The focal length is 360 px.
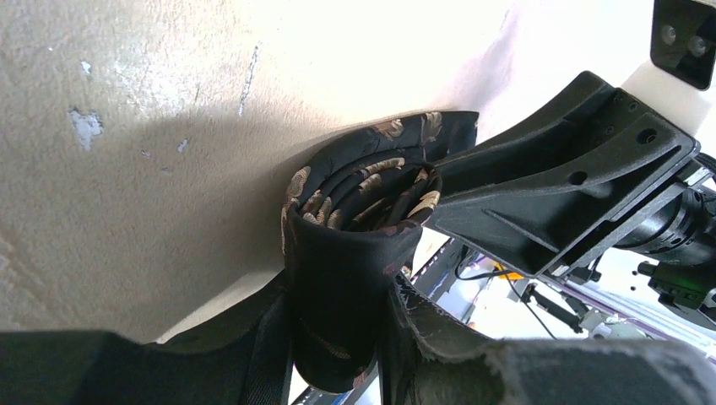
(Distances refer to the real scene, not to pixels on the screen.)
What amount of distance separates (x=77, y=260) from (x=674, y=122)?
249mm

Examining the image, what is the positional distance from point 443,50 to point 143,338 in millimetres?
189

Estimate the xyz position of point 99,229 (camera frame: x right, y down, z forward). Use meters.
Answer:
(-0.066, 0.006, 0.090)

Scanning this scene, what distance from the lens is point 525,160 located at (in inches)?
8.43

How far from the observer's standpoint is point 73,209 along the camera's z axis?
83 millimetres

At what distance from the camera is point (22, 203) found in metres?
0.074

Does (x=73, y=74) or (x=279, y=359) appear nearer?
(x=73, y=74)

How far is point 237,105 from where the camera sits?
4.18 inches

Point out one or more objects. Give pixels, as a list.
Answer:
- dark tie (363, 198)

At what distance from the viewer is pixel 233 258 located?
0.135 metres

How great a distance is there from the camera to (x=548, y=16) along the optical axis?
0.335m

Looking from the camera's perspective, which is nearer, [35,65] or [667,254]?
[35,65]

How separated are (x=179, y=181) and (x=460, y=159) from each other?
0.151m

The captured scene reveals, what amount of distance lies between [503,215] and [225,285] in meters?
0.141

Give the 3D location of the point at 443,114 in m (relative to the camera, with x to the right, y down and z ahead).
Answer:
(0.048, -0.055, 0.217)

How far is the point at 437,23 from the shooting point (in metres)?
0.178

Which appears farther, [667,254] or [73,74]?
[667,254]

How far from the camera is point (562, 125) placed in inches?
8.00
